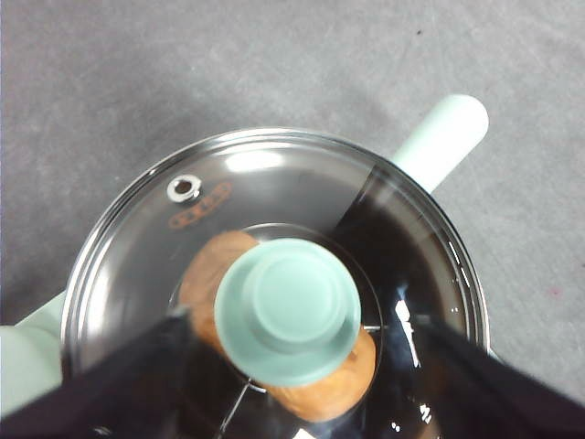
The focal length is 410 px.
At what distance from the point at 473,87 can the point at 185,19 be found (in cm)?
26.8

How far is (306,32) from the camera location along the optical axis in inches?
15.04

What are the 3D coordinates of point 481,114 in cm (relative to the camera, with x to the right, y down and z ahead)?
(10.0, -5.8, 22.9)

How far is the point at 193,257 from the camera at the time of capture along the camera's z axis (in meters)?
0.174

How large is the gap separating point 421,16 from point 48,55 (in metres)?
0.337

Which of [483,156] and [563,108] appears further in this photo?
[563,108]

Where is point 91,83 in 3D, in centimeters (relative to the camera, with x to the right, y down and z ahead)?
(-17.0, -11.2, 34.3)

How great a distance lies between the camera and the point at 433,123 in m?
0.227

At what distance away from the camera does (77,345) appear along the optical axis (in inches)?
5.78

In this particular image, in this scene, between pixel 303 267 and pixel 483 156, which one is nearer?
pixel 303 267

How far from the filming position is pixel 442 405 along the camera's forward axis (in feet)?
0.319

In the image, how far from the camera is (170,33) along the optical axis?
1.201 feet

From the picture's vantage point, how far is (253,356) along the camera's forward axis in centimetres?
13.0

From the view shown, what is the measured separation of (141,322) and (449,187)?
0.272 metres

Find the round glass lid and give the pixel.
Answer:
[273,230]

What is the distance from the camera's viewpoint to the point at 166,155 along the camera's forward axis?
329 millimetres

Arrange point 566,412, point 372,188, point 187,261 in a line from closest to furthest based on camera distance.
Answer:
point 566,412 < point 187,261 < point 372,188

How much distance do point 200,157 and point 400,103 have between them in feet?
0.800
